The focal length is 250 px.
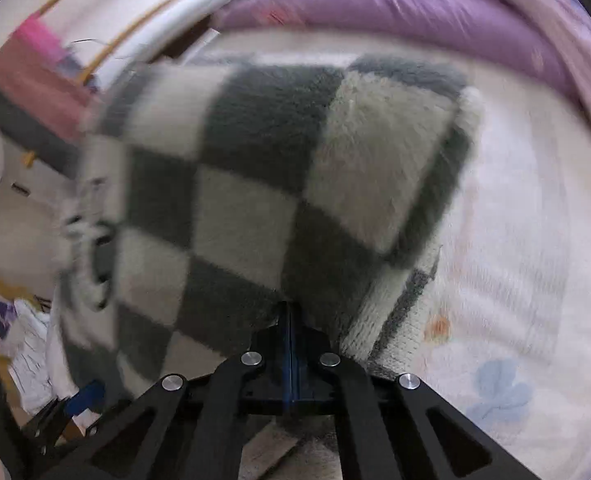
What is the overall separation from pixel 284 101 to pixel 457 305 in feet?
0.676

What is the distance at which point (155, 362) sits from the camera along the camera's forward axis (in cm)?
13.2

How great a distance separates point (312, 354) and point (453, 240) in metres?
0.191

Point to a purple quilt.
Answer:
(392,25)

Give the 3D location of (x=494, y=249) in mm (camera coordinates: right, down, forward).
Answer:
(190, 8, 186)

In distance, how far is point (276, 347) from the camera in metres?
0.084

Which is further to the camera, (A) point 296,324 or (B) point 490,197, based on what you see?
(B) point 490,197

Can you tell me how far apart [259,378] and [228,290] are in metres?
0.055

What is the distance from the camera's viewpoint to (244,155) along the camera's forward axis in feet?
0.328

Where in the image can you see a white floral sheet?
(514, 266)

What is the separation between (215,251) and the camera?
114 mm

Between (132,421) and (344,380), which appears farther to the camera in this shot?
(344,380)

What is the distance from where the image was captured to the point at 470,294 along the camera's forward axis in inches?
7.17

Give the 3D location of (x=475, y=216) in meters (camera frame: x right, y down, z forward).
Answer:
(0.176, -0.024, 0.201)

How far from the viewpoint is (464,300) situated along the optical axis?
0.182 meters

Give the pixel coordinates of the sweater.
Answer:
(268, 193)

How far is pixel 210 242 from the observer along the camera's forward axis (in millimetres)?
113

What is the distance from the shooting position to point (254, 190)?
0.339 feet

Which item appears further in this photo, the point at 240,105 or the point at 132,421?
the point at 240,105

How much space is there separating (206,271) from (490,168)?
0.291 m
